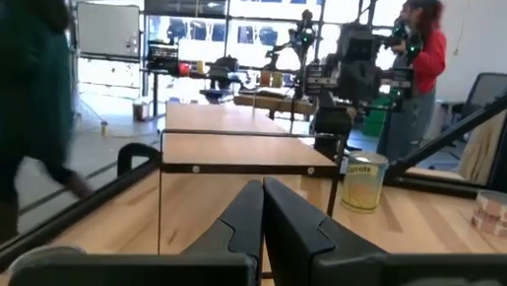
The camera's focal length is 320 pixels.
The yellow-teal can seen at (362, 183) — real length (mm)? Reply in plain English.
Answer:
It's 112 mm long.
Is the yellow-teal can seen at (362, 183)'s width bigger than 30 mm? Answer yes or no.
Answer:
yes
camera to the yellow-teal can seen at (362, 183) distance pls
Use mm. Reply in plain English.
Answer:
Its depth is about 579 mm.
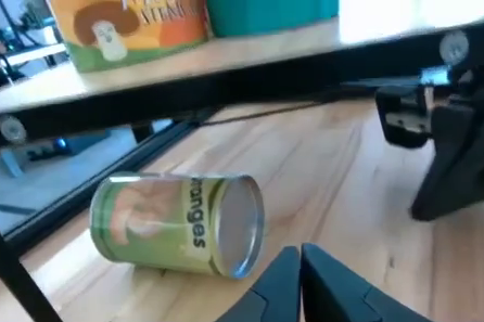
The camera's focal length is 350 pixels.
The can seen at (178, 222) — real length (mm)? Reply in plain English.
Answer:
It's 116 mm long.
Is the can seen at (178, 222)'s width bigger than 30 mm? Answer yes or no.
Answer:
yes
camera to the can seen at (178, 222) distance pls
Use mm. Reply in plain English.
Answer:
Its depth is about 208 mm.
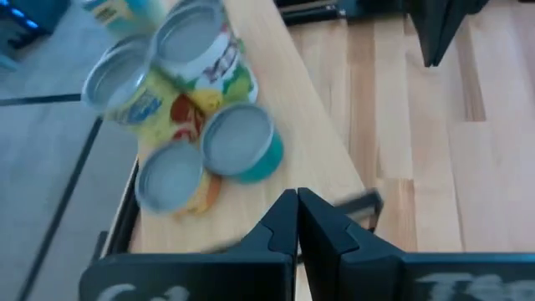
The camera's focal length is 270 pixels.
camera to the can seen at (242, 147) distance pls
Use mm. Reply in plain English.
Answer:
Its depth is about 216 mm.
